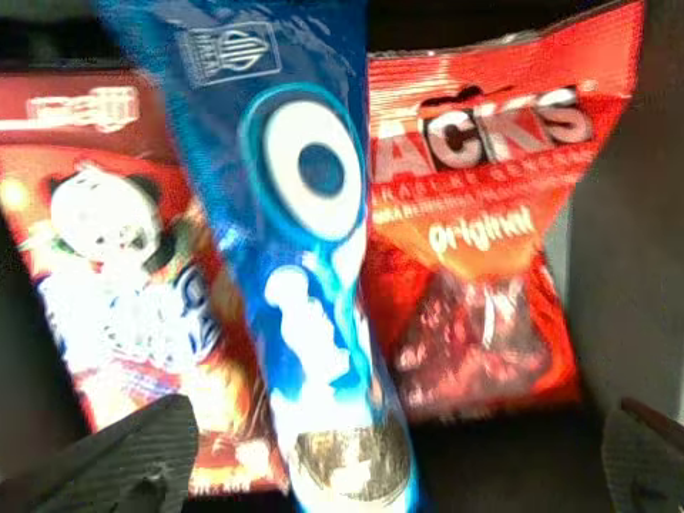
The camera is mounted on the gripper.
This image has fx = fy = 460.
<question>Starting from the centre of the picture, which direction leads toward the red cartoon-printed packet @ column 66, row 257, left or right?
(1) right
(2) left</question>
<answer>(2)</answer>
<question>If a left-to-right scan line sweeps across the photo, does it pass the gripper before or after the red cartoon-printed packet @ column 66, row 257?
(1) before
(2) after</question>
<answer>(2)</answer>
